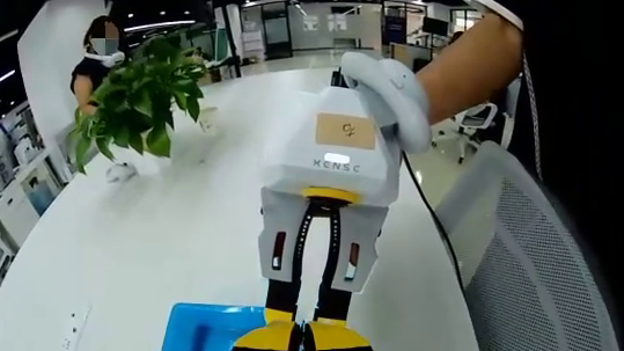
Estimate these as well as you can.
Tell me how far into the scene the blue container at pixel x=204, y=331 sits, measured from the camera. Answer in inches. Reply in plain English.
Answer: The range from the camera to the blue container at pixel x=204, y=331 is 10.0 in.
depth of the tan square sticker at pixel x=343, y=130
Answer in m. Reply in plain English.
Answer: Measured from the camera, the tan square sticker at pixel x=343, y=130 is 0.100 m away.
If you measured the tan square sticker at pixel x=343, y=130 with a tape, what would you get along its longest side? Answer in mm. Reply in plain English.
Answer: Based on the photo, the length of the tan square sticker at pixel x=343, y=130 is estimated at 25 mm.
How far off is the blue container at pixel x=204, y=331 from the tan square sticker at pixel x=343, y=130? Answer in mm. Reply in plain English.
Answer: Straight-line distance, the tan square sticker at pixel x=343, y=130 to the blue container at pixel x=204, y=331: 275 mm.
